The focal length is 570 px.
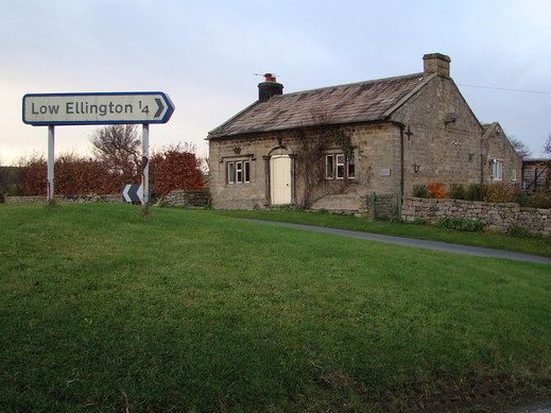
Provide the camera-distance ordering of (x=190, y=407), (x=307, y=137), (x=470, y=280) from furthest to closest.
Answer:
(x=307, y=137), (x=470, y=280), (x=190, y=407)

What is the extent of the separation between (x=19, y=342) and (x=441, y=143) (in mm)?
24980

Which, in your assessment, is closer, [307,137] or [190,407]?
[190,407]

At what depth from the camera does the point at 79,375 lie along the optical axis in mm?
4958

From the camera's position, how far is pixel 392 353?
19.7ft

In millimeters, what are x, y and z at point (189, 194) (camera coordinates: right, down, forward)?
(-4709, -644, 31311)

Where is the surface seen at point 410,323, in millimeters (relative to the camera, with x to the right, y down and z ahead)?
(1621, 1403, 6802)

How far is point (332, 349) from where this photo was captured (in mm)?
5869

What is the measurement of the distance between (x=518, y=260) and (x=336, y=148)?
14.0m

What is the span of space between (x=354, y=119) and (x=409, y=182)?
12.4 ft

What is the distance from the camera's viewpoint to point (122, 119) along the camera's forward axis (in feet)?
35.0

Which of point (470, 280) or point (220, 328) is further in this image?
point (470, 280)

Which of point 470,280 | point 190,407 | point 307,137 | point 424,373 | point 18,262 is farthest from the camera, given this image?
point 307,137

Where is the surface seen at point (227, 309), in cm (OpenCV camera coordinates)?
(-54, 117, 647)

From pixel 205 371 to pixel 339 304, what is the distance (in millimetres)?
2394

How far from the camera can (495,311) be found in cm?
764

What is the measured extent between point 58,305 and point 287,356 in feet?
8.19

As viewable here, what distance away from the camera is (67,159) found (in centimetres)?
3939

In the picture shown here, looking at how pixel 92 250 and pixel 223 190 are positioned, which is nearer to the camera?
pixel 92 250

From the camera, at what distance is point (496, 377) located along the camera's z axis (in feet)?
19.6

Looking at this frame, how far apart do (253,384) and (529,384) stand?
9.74ft

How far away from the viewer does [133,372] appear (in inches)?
200

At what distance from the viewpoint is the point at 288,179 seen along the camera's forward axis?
27994 millimetres
